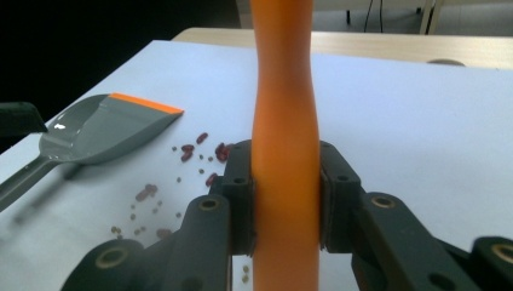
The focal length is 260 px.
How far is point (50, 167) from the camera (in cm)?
31.6
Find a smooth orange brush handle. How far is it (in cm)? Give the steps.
Position in the image: (286, 164)
Opposite edges: (252, 145), (318, 145)
Size in pixels = 318 − 252 = 66 px
Real size ≈ 2.1 cm
Distance = focal length × real size ÷ size in pixels = 260 × 2.1 ÷ 66 = 8.3 cm
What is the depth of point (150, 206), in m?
0.27
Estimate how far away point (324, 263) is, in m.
0.20
